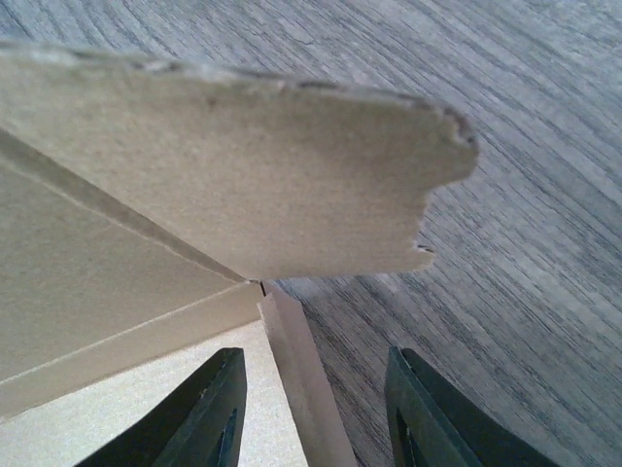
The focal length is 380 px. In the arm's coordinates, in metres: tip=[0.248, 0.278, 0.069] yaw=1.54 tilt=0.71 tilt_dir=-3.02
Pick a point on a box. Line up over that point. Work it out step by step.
Box: at (167, 185)
Spot straight below the gripper: (333, 358)
Error right in the picture ~ -0.015 m
Error up in the picture ~ 0.030 m
Picture right, in the arm's axes = (cos(yaw), sin(yaw)) = (cos(1.54), sin(1.54)) = (0.031, 1.000)
Picture up, in the arm's axes = (-sin(yaw), cos(yaw)) = (-1.000, 0.031)
Move = error right * picture right + error up * picture up = -0.015 * (0.031, 1.000) + 0.030 * (-1.000, 0.031) = (-0.030, -0.014) m
Goal = tip + move = (0.248, 0.278) + (-0.030, -0.014) = (0.218, 0.264) m
Distance to move = sqrt((-0.030)**2 + (-0.014)**2) = 0.033 m
Lined up before the move (within 0.02 m)? 0.033 >= 0.02, so no
